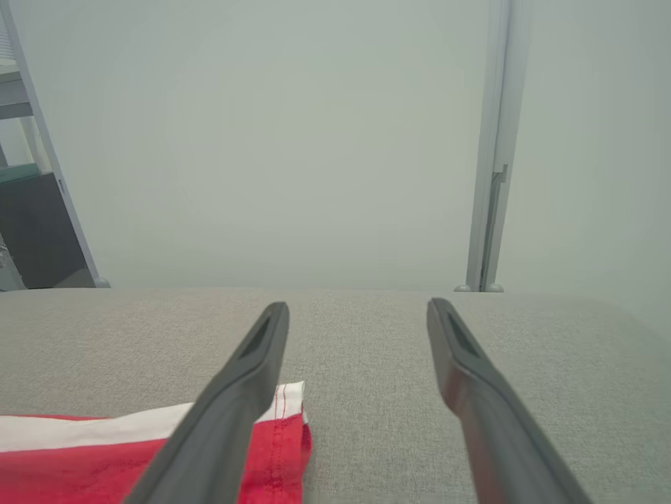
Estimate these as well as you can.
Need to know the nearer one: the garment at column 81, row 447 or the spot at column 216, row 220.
the garment at column 81, row 447
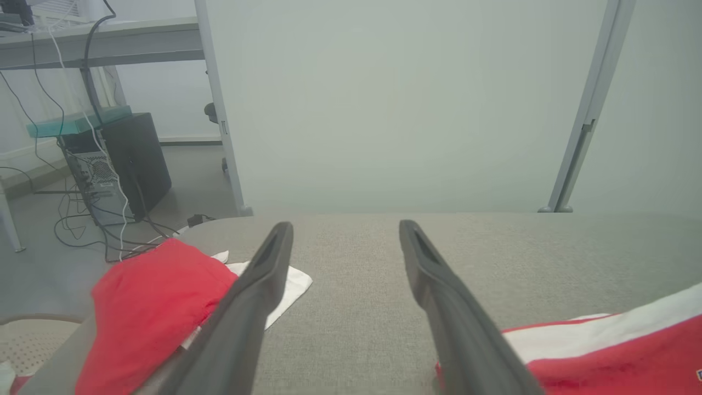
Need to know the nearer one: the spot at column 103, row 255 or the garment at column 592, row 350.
the garment at column 592, row 350
